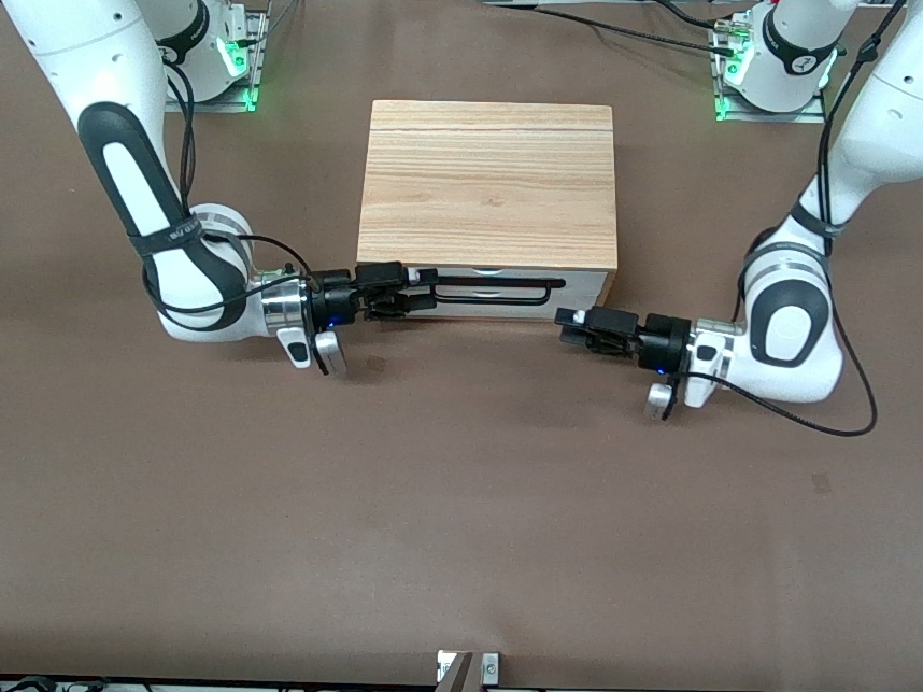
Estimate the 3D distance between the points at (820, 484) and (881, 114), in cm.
57.7
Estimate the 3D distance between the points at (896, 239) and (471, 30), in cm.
83.5
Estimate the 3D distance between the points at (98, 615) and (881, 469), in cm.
116.1
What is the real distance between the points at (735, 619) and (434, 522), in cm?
44.7
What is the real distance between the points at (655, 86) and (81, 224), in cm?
103.8
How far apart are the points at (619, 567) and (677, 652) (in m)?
0.134
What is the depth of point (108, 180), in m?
0.682
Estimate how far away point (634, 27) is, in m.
1.325
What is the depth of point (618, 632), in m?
0.983
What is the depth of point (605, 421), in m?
1.081
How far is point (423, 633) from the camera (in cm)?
97.9
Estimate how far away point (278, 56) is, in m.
1.307
